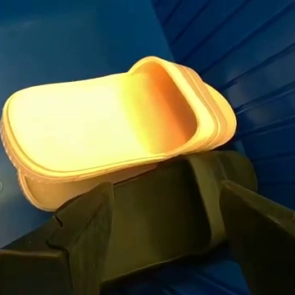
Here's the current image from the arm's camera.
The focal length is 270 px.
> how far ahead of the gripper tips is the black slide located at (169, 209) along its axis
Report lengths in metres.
Approximately 0.120 metres.
